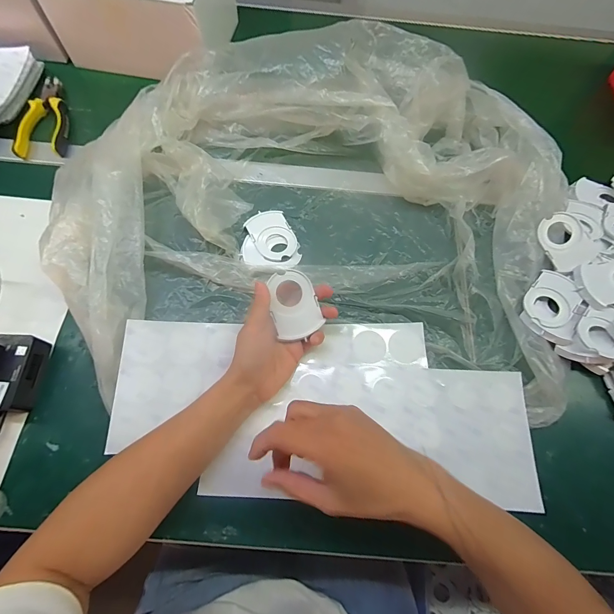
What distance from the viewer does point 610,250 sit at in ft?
1.398

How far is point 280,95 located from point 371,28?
0.171 metres

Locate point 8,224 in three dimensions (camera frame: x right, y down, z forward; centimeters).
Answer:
(-40.0, -11.1, 44.4)

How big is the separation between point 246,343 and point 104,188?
258 millimetres

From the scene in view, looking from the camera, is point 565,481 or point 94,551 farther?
point 565,481

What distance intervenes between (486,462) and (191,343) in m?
0.345

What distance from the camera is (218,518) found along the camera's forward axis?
328 millimetres

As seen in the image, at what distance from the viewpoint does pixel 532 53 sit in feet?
2.266

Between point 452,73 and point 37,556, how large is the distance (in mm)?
689

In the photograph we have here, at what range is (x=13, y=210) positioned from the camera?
0.451 metres

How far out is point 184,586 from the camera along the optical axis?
0.442 metres

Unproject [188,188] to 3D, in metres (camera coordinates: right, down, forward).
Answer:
(-0.159, -0.160, 0.446)

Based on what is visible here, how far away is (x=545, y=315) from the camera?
410 mm

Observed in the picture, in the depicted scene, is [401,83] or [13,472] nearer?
[13,472]

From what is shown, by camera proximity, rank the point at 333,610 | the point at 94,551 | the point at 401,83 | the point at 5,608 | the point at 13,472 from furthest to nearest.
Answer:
the point at 401,83
the point at 333,610
the point at 13,472
the point at 94,551
the point at 5,608

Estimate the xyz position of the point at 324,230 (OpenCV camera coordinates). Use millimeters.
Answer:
(24, -108, 464)

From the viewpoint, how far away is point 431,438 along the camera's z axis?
14.26 inches

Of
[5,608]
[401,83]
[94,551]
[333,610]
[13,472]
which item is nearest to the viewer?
[5,608]

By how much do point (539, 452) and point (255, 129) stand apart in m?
0.546

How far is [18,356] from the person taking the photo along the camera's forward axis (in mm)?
348

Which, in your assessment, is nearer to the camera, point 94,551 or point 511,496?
point 94,551

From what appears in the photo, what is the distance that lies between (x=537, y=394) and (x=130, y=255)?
498mm

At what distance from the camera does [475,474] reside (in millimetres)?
343
